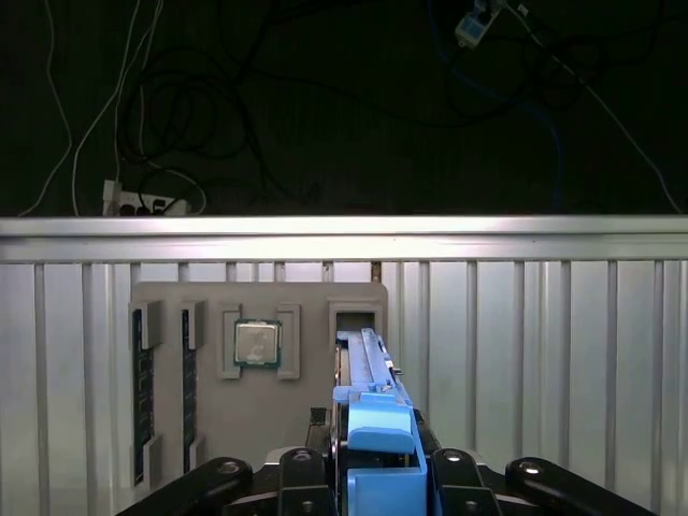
Quick check: width of the processor? I need it in cm. -> Around 3.6 centimetres, I'd say.
which one is more distant the grey tray or the disk -> Farther: the grey tray
What's the distance to the processor from the camera position? I need it in cm. -> Its depth is about 33.1 centimetres.
